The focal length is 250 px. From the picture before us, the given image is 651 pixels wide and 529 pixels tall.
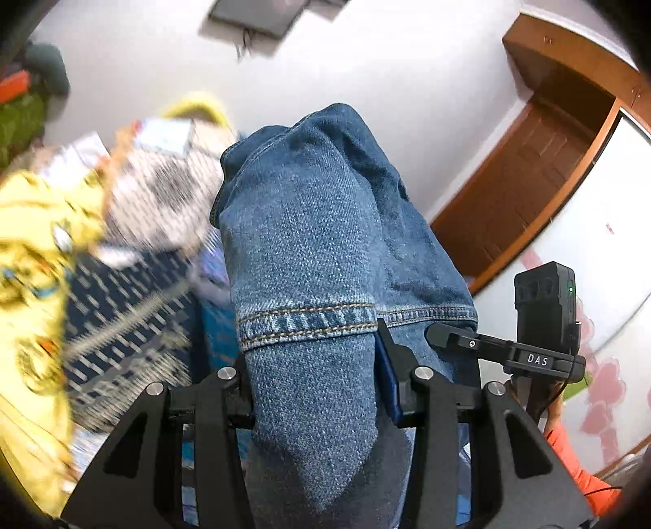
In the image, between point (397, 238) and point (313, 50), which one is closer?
point (397, 238)

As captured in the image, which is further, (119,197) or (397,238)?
(119,197)

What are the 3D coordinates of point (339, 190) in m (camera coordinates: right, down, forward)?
(0.006, -0.036, 0.122)

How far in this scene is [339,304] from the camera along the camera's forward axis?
92 mm

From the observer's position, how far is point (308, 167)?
12.8cm

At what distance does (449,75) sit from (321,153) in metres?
1.77

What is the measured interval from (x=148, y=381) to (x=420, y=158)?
2.00m

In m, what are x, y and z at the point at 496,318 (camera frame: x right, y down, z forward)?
(0.942, 0.307, 1.130)

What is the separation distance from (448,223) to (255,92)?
6.095ft

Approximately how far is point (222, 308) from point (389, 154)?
1.61m

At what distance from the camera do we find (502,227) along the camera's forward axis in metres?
1.61

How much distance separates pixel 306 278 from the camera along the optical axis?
0.09 meters

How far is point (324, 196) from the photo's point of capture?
117 mm

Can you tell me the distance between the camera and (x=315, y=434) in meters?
0.07

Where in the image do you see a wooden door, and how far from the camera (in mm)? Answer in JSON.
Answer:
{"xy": [529, 174], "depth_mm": 1411}

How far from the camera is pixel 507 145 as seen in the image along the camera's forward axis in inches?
60.90

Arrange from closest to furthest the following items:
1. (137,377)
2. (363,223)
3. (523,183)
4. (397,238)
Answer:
1. (363,223)
2. (397,238)
3. (137,377)
4. (523,183)

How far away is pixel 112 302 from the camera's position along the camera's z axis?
0.806 feet
